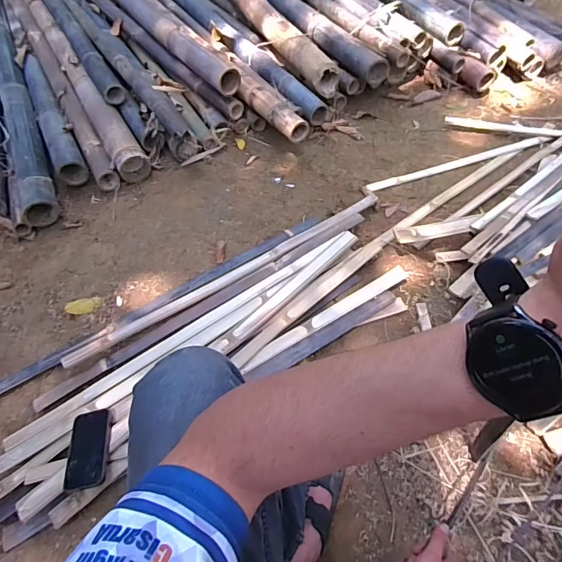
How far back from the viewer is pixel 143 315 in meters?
1.00

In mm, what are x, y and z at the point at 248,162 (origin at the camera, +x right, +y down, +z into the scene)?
(-105, -386, 1352)

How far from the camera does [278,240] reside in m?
1.13

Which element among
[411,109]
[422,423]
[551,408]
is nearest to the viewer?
[551,408]

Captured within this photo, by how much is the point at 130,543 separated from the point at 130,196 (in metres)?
1.20

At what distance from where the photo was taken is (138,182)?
1327mm

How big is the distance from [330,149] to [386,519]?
1.06 meters

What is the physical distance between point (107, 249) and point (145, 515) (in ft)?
3.29

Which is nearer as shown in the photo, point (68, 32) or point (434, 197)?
point (434, 197)

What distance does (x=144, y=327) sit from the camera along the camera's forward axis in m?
0.98

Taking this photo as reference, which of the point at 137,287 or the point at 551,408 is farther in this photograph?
the point at 137,287

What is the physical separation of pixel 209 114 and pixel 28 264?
28.93 inches

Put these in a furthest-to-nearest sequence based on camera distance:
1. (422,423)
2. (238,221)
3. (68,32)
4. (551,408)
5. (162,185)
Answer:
(68,32)
(162,185)
(238,221)
(422,423)
(551,408)

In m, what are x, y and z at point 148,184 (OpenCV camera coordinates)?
(-0.418, -0.305, 1.323)

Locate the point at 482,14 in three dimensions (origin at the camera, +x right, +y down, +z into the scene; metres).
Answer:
(0.764, -1.010, 1.554)

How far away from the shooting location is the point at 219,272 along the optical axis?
1070mm

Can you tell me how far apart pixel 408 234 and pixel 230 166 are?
24.70 inches

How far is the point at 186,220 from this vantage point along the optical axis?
119.2 cm

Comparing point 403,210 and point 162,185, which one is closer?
point 403,210

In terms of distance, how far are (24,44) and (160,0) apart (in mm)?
593

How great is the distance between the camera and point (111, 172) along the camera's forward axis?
130.1cm

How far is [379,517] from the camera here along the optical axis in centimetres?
76.0

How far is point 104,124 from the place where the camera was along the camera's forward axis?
1.38 meters
